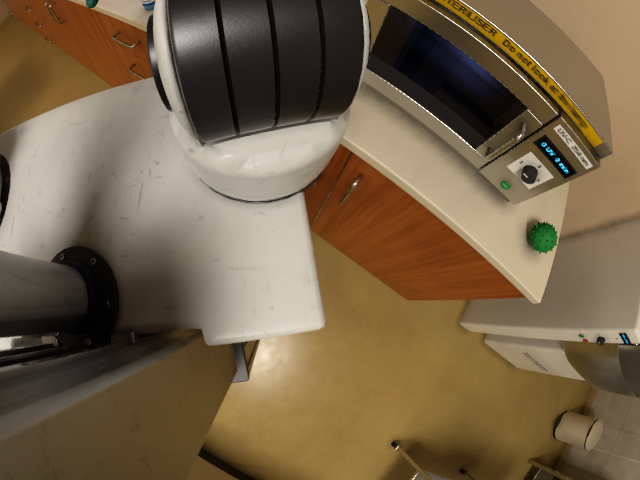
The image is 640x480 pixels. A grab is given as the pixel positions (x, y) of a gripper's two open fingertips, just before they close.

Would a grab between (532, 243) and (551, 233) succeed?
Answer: Yes

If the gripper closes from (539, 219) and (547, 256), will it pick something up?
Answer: Yes

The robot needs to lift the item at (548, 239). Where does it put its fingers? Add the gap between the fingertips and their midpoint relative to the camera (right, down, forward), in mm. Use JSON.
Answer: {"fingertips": [[539, 219], [547, 256]], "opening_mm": 88, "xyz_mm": [512, -4, 531]}

